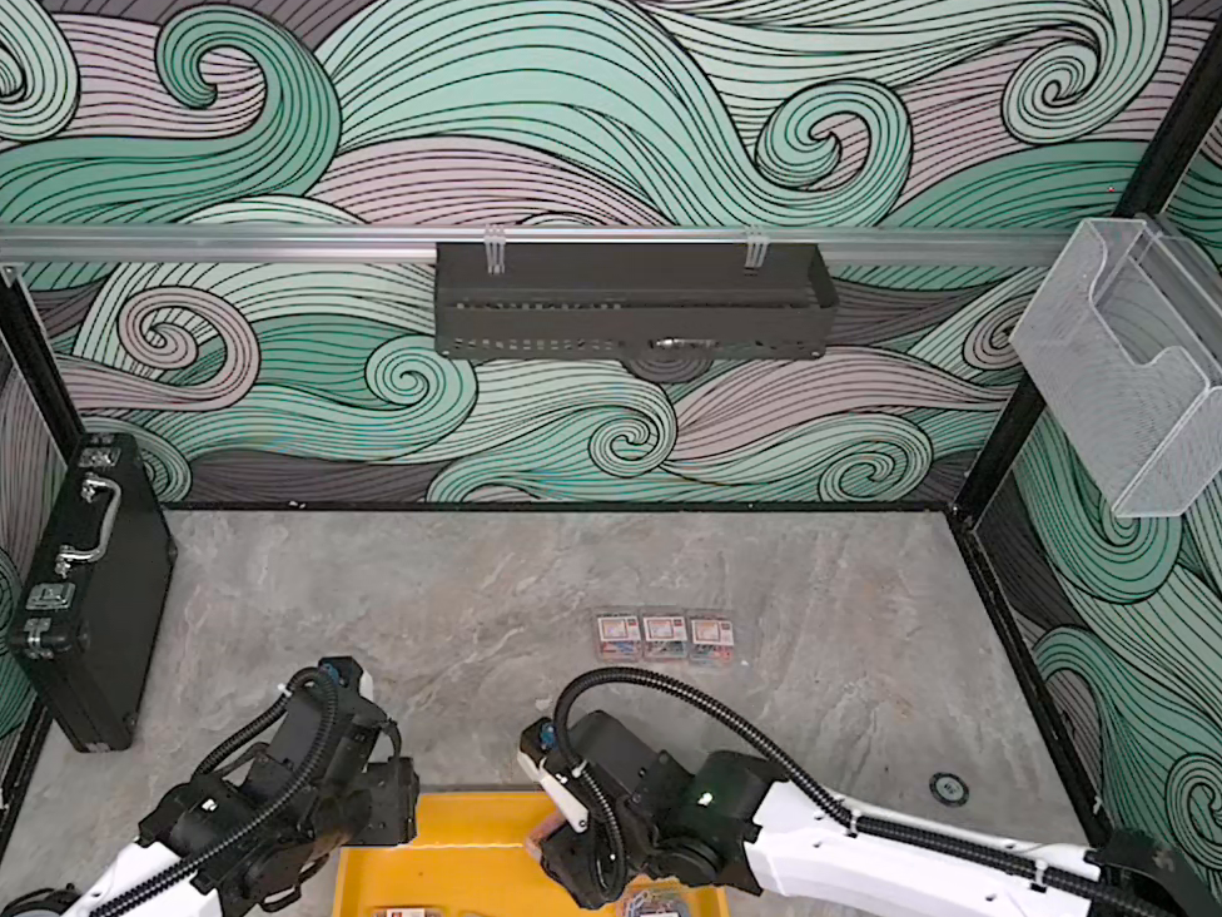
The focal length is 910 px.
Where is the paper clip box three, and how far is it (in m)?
(665, 637), 1.071 m
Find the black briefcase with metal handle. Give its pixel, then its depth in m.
(84, 632), 0.864 m
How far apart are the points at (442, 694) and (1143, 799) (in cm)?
75.1
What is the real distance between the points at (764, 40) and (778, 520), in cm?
58.8
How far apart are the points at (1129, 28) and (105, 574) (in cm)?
108.2
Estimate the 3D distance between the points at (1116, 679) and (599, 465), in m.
0.645
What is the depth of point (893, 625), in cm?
111.0
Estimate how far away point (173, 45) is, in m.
0.842
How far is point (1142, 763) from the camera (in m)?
0.953
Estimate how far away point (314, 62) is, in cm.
85.3
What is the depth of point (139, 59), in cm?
84.3
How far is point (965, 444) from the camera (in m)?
1.198
